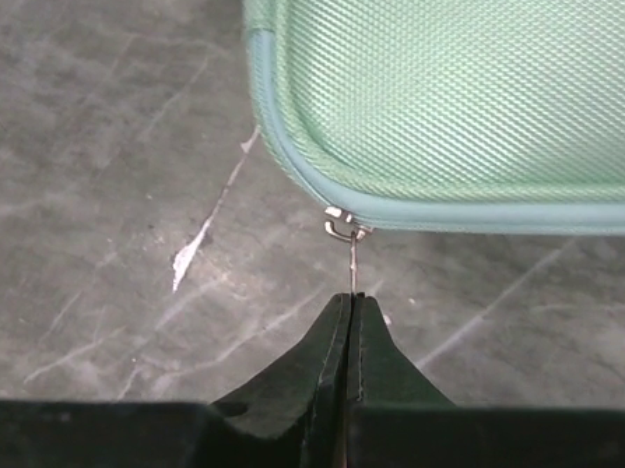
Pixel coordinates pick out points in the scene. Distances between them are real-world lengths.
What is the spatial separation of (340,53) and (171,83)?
13.6 cm

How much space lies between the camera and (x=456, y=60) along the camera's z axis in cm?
12.0

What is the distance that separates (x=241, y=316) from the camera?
0.792 ft

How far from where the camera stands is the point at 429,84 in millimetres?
121

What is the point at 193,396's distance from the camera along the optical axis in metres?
0.247

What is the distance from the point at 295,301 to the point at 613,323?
0.135 m

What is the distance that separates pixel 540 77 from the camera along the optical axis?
11.8 centimetres

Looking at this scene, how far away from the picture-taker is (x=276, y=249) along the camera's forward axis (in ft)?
0.780

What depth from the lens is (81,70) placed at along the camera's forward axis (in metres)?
0.247

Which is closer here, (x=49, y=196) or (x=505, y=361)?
(x=505, y=361)

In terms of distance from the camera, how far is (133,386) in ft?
0.822

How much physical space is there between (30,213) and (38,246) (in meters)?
0.015

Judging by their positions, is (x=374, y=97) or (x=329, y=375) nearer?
(x=329, y=375)

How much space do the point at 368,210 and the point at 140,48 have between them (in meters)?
0.163

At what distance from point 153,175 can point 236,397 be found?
0.177 metres

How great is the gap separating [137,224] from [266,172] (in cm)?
6.1

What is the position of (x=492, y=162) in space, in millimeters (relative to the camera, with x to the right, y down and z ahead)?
(40, -16, 120)

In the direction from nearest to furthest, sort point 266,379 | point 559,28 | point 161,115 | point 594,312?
point 266,379 → point 559,28 → point 594,312 → point 161,115

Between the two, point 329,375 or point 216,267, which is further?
point 216,267

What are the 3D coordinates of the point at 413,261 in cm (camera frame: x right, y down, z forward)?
(4.3, 1.2, 22.9)

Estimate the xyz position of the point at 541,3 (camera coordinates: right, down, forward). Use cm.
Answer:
(5.1, -5.1, 11.8)

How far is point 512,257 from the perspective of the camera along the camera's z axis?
0.223 m

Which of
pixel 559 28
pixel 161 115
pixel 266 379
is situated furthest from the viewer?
pixel 161 115
